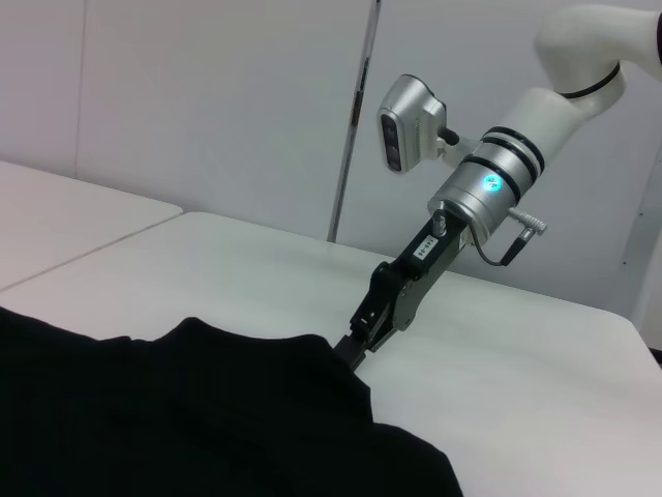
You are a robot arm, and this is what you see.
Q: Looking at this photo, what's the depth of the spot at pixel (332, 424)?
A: The depth is 41.4 cm.
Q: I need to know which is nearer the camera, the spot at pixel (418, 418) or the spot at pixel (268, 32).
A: The spot at pixel (418, 418) is nearer.
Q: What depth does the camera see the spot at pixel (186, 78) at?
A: About 84.3 cm from the camera.
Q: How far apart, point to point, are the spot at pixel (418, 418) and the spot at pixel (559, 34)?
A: About 31.4 cm, straight-line.
